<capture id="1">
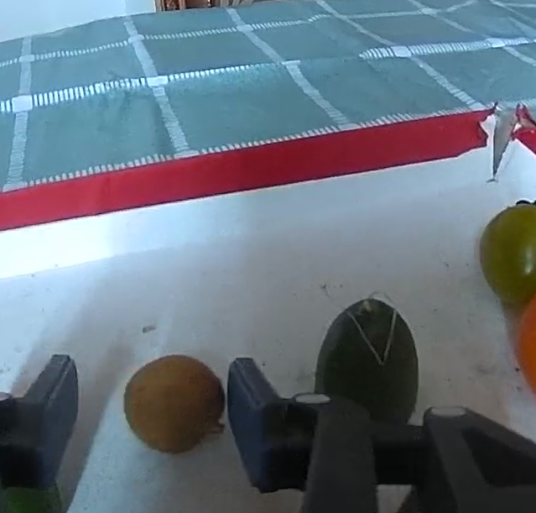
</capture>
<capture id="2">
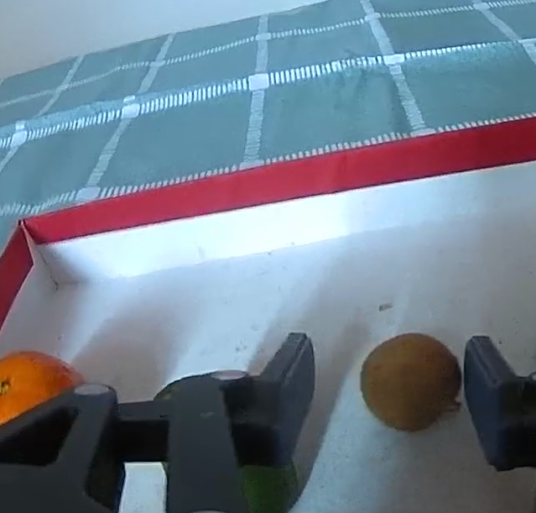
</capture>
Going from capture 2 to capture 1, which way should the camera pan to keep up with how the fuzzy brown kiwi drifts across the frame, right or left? left
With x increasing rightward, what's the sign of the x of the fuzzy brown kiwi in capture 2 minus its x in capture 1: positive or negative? positive
